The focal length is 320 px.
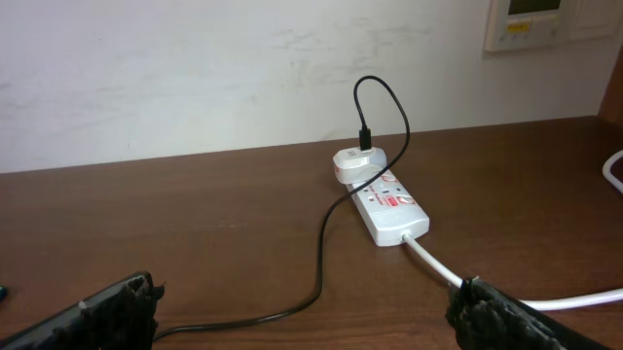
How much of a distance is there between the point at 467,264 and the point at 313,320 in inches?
6.51

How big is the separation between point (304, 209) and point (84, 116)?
19.06 inches

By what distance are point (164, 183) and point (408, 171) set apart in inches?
15.96

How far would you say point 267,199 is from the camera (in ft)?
1.517

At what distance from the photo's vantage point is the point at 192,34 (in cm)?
53.3

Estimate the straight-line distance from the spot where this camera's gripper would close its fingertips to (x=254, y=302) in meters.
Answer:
0.235

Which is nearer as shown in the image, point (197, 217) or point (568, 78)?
point (197, 217)

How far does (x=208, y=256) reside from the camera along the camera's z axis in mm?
371

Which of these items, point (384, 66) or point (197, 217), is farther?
point (384, 66)

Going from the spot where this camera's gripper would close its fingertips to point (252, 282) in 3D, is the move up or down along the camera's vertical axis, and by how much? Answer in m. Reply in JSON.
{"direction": "down", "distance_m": 0.078}

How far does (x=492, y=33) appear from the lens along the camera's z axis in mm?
524

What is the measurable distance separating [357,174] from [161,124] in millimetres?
410

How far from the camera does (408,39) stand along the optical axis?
537 millimetres

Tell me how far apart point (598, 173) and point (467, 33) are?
0.289 metres

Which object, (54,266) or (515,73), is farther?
(515,73)

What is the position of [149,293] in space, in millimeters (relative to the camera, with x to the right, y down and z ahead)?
(-47, 35, 92)

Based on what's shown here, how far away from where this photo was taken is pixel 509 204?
39.4cm

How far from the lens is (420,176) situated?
0.473 m

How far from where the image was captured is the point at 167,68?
1.834 feet

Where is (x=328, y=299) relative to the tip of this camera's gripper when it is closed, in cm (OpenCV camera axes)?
(1.9, 8.5, 20.5)

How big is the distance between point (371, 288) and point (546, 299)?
152 mm

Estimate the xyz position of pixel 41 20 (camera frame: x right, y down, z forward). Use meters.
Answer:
(-0.446, -0.256, 0.523)

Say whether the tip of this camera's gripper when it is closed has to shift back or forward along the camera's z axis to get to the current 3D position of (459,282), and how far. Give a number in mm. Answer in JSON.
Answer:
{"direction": "forward", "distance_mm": 185}

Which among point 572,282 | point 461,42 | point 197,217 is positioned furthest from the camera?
point 461,42

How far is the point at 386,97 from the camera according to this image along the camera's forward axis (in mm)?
585

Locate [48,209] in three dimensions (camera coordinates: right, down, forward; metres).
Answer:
(-0.424, 0.058, 0.509)

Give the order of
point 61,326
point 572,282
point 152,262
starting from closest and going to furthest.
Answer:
point 61,326
point 572,282
point 152,262
